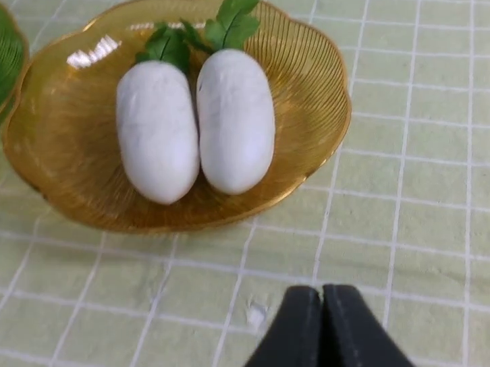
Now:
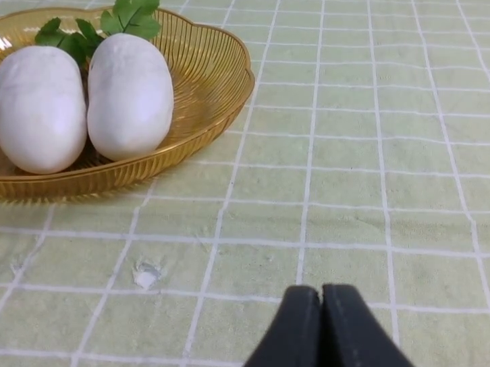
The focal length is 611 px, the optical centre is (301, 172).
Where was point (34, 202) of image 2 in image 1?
[161, 231]
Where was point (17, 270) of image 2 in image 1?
[153, 300]
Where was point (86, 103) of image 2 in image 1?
[197, 133]
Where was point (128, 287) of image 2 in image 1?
[242, 325]
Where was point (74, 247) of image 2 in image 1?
[196, 280]
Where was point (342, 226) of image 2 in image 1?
[425, 274]
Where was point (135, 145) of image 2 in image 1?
[244, 186]
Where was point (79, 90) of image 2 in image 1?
[191, 118]
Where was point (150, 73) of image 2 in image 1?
[255, 108]
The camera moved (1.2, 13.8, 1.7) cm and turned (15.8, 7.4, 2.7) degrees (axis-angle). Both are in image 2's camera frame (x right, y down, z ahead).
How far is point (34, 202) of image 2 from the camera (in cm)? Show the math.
Same point in image 1: (161, 231)
Lens distortion: small
Without the rotation = (161, 231) rotated by (-15.8, -7.4, -2.7) degrees = (69, 427)
Parallax in y = 427 - 202 = 225 px
Pixels from centre = 427 - 172 = 255 px
Depth = (focal length · move down - pixels from centre · move ahead) / parallax = (611 · 13.8 - 255 · 1.7) / 225 = (8431.8 - 433.5) / 225 = 7998.3 / 225 = 35.5 cm
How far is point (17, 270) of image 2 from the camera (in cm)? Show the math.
Same point in image 1: (153, 300)
Lens distortion: small
Without the rotation = (153, 300) rotated by (-15.8, -7.4, -2.7) degrees = (56, 513)
Parallax in y = 513 - 270 = 243 px
Pixels from centre = 513 - 172 = 341 px
Depth = (focal length · move down - pixels from centre · move ahead) / parallax = (611 · 13.8 - 341 · 1.7) / 243 = (8431.8 - 579.7) / 243 = 7852.1 / 243 = 32.3 cm
